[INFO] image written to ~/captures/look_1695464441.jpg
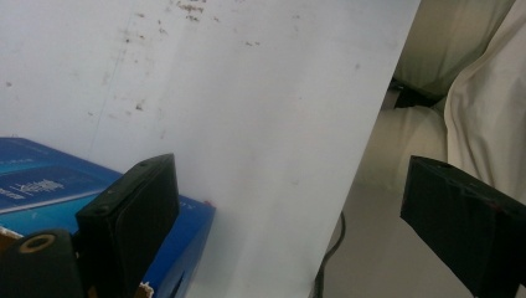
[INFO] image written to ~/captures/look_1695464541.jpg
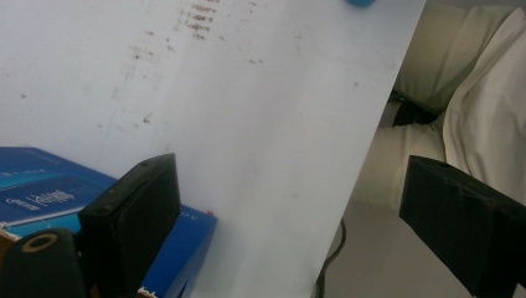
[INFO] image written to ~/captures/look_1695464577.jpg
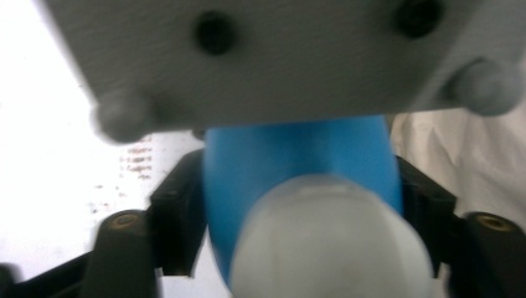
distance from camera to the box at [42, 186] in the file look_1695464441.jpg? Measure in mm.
About 209 mm.
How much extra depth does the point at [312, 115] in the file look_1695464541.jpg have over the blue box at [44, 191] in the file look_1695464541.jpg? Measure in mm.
About 84 mm.
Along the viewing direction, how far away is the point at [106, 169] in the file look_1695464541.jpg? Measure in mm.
About 323 mm.
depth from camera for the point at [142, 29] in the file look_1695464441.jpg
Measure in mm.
About 298 mm.
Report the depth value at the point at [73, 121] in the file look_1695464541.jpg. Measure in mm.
About 323 mm.
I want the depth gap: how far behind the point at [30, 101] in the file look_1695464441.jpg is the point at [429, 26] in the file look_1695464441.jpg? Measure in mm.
About 106 mm.
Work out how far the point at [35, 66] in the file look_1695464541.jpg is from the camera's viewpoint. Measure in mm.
About 322 mm.
